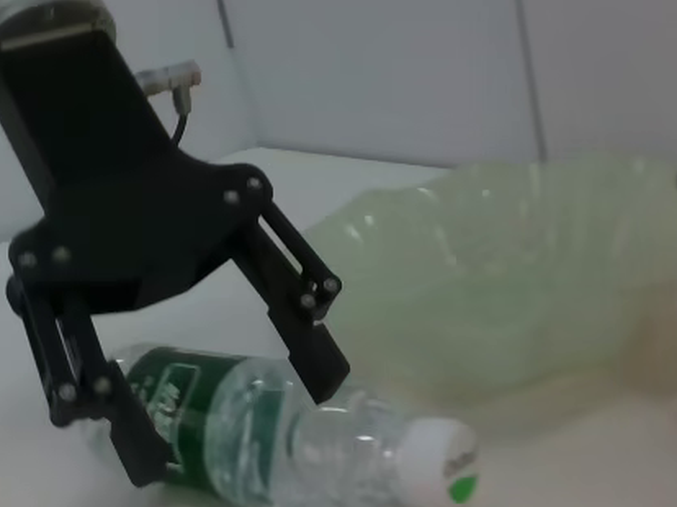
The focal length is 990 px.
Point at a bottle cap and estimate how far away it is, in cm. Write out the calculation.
Location: (435, 463)
Edges: (396, 466), (478, 466)
Size in the image = 478 - 396 = 82 px
Physical size ≈ 2.9 cm
Distance = focal length · physical size / size in the image = 990 · 2.9 / 82 = 35.0 cm
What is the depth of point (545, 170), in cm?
57.6
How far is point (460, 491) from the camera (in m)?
0.349
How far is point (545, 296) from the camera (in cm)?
53.5
